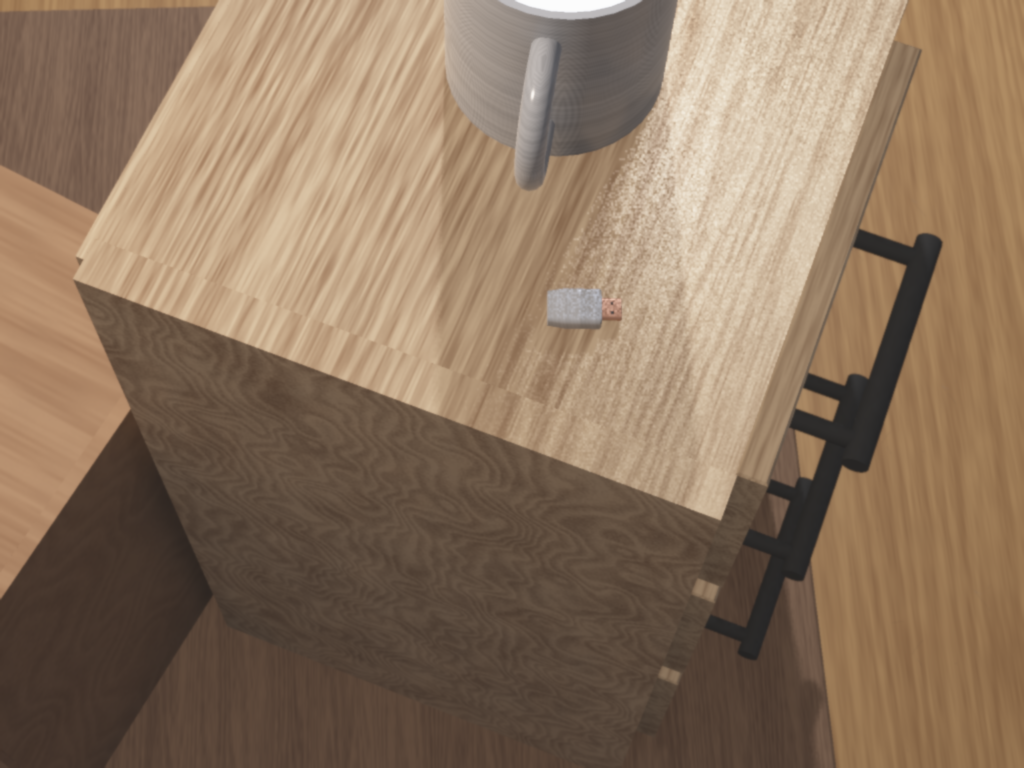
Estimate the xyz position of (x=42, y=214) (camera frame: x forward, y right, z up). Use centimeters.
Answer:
(79.2, -21.3, 7.7)

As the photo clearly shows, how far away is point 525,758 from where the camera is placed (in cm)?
96.9

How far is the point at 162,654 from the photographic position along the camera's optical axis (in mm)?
965

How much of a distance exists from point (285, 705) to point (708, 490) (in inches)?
18.43

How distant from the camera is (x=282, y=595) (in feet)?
2.899

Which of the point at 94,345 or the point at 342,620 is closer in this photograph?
the point at 94,345

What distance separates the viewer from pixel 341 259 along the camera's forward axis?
0.608 meters

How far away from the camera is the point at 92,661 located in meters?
0.861

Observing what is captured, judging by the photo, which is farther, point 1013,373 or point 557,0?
point 1013,373

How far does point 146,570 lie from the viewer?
34.37 inches

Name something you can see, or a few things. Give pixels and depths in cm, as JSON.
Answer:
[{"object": "plug", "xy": [581, 308], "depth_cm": 59.5}]

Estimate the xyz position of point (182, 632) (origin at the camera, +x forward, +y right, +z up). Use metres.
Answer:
(0.981, -0.185, -0.140)

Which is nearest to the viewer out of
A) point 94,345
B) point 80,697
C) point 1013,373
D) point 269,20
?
point 269,20

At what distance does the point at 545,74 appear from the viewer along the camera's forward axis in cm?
55.5

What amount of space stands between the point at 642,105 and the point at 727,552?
174 millimetres

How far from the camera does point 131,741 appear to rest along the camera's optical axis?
0.968 metres

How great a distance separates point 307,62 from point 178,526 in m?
0.326

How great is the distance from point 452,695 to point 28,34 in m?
0.539
